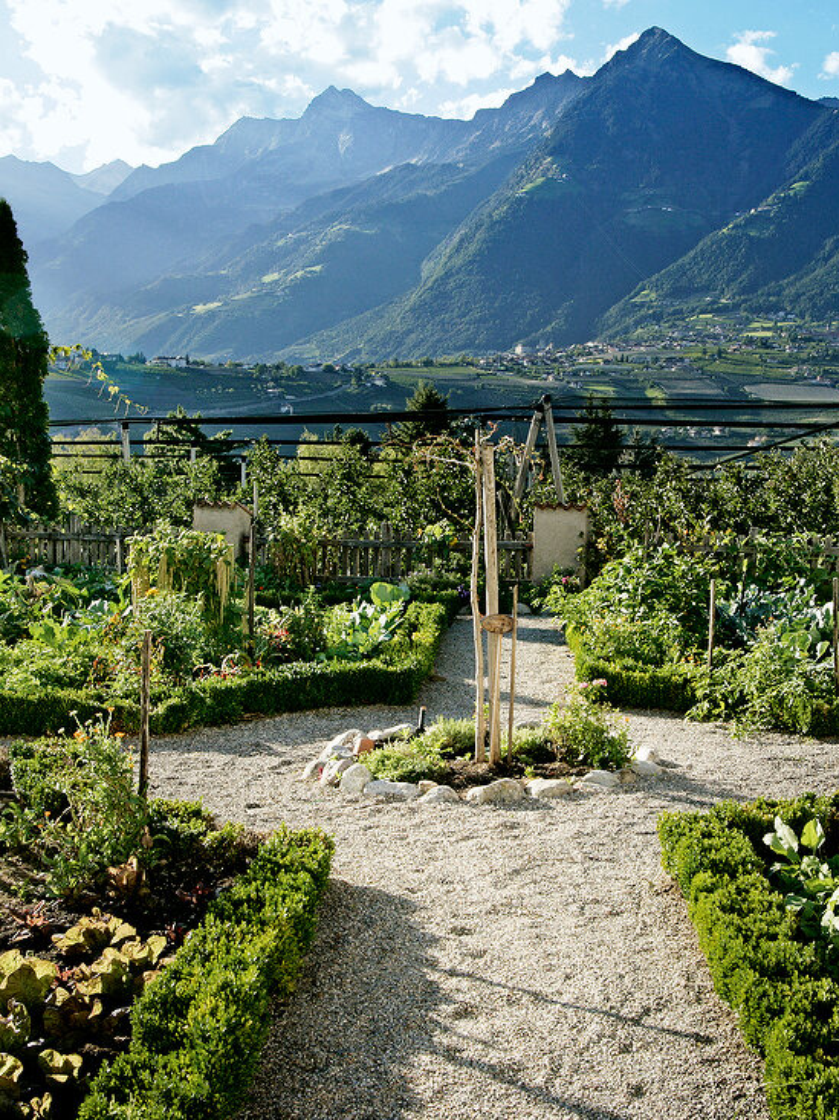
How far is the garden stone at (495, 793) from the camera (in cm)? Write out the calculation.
Edges: (465, 793), (526, 793)
Actual span ~ 33.8 cm
Span in pixels = 526 - 465 = 61 px
Focal length ~ 920 px
Distance from the camera = focal length * actual span / span in pixels = 920 * 33.8 / 61 = 509.8 cm
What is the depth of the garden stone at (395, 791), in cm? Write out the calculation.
Edges: (364, 787), (420, 794)
Actual span ~ 31.6 cm
Span in pixels = sqrt((420 - 364)**2 + (794 - 787)**2) = 56 px
Distance from the camera = focal length * actual span / span in pixels = 920 * 31.6 / 56 = 519.1 cm
